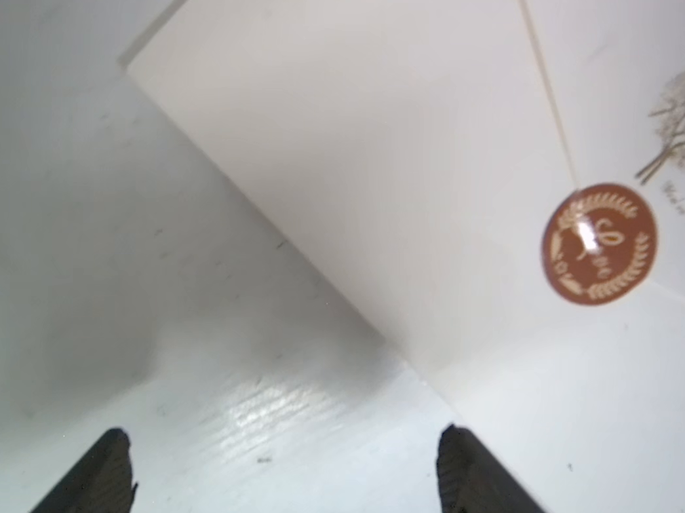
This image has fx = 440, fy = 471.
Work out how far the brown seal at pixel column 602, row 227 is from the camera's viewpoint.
About 0.107 m
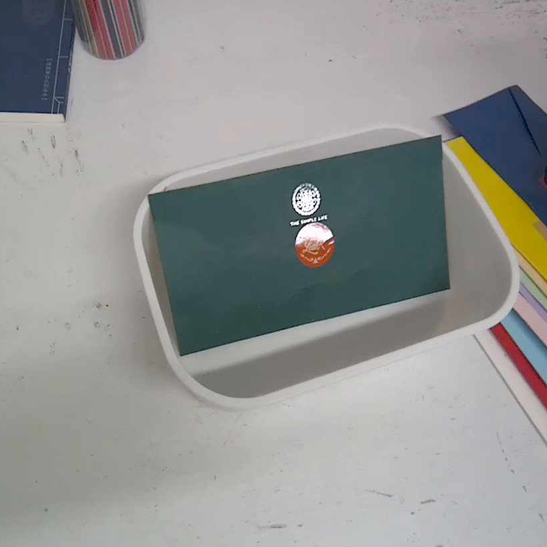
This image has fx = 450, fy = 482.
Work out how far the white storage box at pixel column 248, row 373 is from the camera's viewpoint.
About 0.328 m
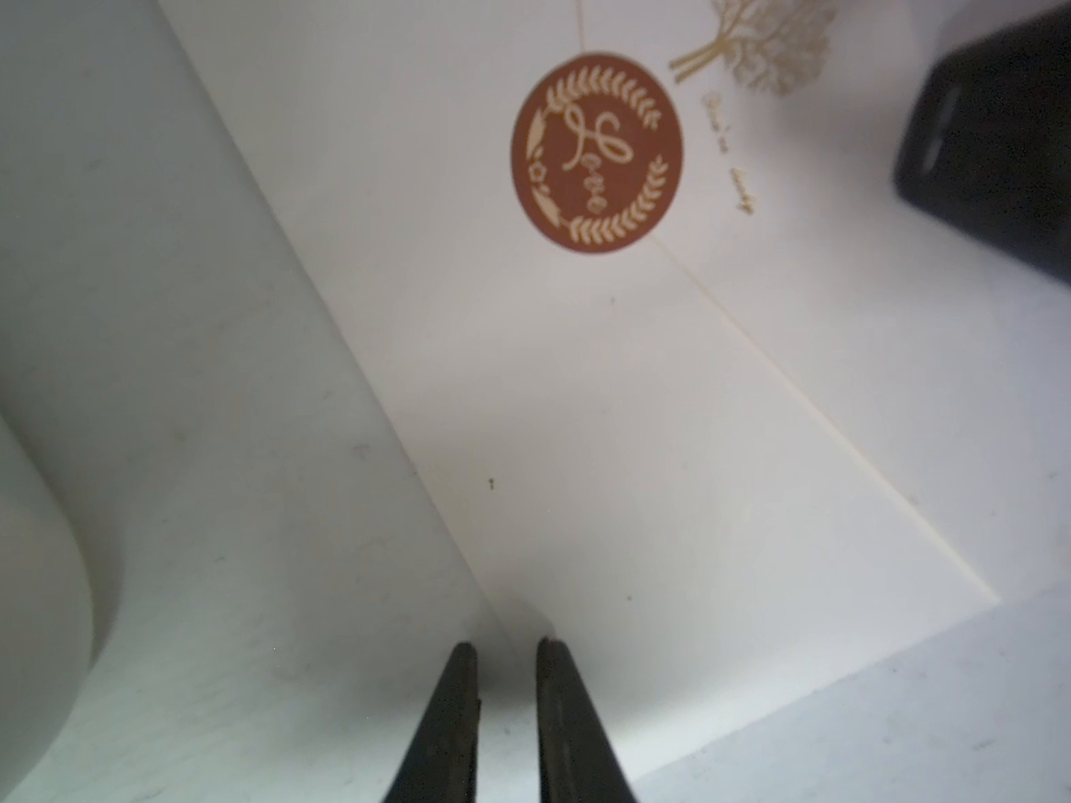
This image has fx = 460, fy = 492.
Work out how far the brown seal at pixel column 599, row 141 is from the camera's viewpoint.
About 0.075 m
